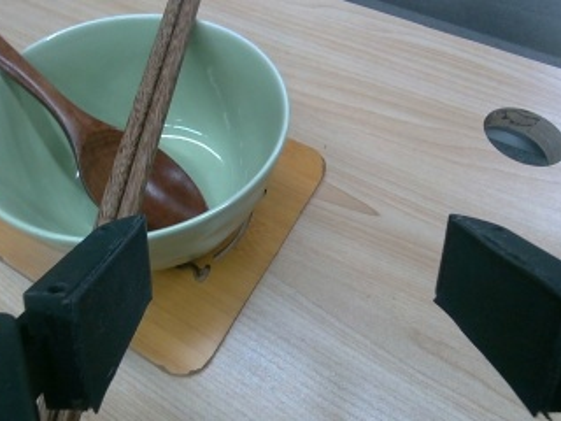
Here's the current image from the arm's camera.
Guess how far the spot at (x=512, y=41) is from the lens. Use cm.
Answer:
134.9 cm from the camera.
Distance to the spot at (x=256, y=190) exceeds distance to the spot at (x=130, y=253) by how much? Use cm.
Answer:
5.3 cm more distance.
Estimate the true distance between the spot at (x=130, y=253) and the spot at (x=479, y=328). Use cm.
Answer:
7.8 cm or so.
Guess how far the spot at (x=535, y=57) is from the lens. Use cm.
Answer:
Roughly 130.9 cm.
